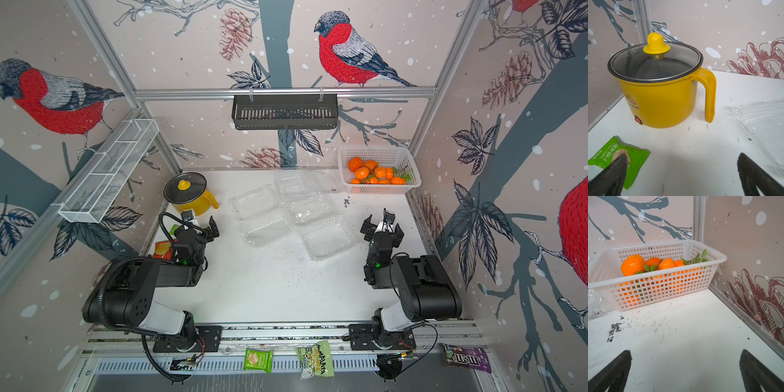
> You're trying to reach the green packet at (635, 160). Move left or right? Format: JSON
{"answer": "left"}
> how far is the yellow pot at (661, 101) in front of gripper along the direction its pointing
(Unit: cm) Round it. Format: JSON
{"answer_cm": 9}
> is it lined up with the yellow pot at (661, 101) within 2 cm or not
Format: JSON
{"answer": false}
